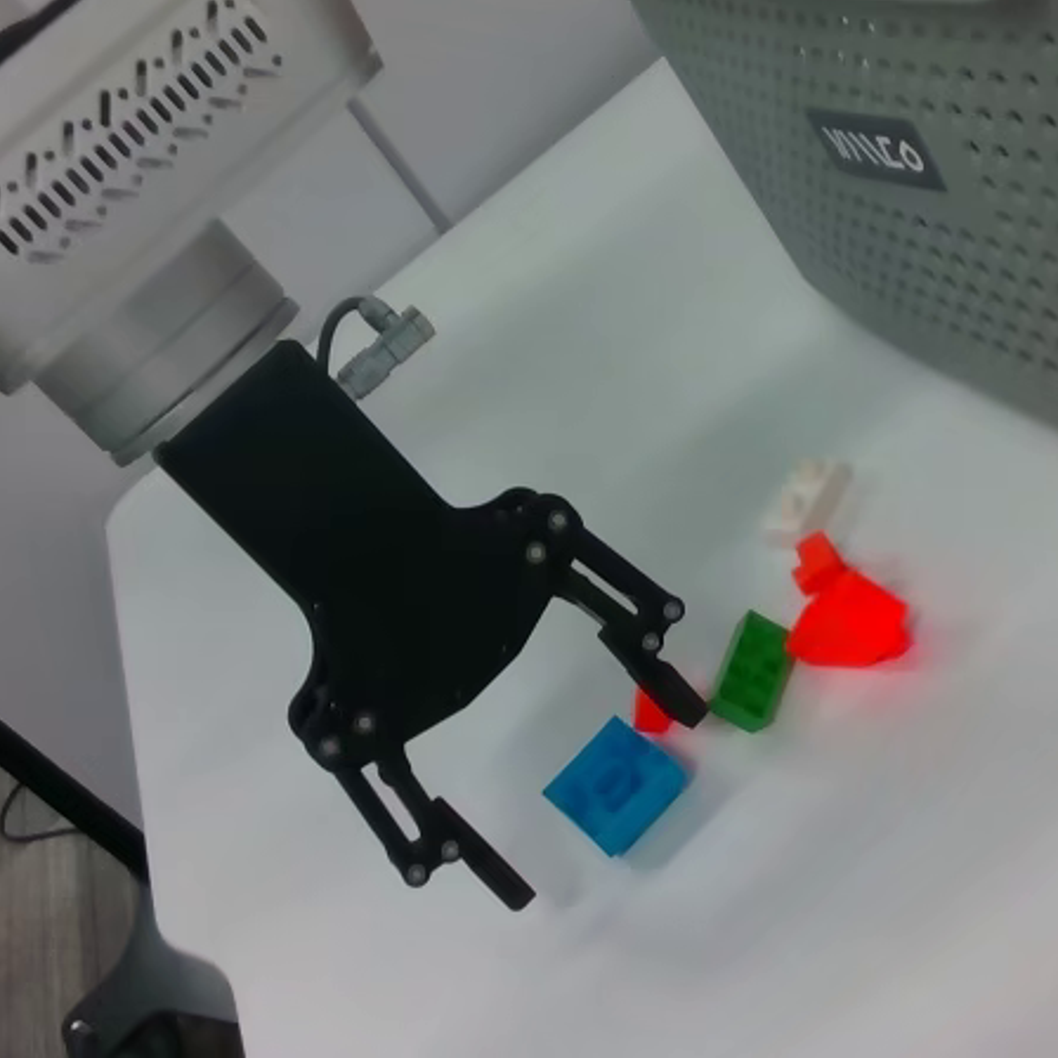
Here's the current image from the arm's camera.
The green block near (752, 669) sits toward which compass direction, west or east, if this photo was taken with the camera level and looking north? -> East.
Suppose a sheet of paper hides the photo's left half. Would most of the red block near (851, 619) be hidden? -> No.
